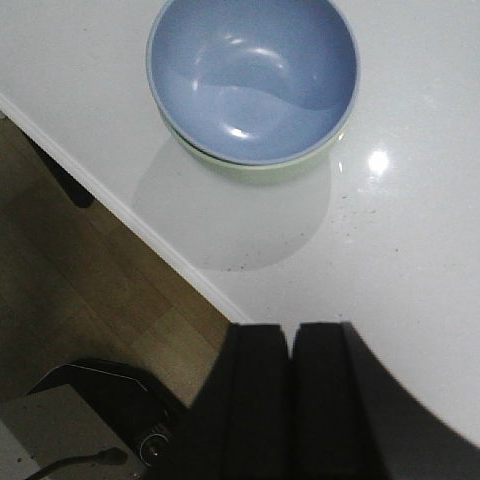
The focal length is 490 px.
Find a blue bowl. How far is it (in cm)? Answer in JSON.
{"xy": [253, 75], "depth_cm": 37.1}
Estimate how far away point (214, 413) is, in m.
0.082
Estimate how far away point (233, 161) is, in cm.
30.0
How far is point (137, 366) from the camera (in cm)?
101.9
